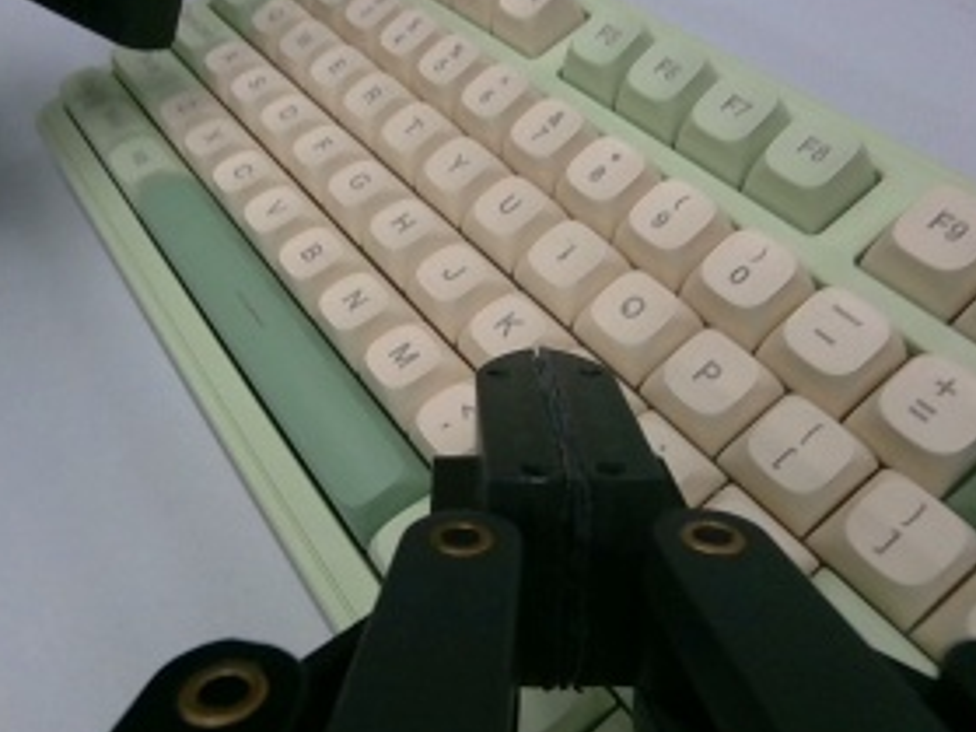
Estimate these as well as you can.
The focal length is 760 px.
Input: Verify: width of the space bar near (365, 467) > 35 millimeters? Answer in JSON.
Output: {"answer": false}
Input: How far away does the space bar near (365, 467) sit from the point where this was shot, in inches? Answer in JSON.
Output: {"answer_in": 5.5}
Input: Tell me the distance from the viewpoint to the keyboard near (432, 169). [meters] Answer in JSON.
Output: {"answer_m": 0.173}
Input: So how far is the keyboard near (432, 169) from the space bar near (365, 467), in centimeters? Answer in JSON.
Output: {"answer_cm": 7.3}
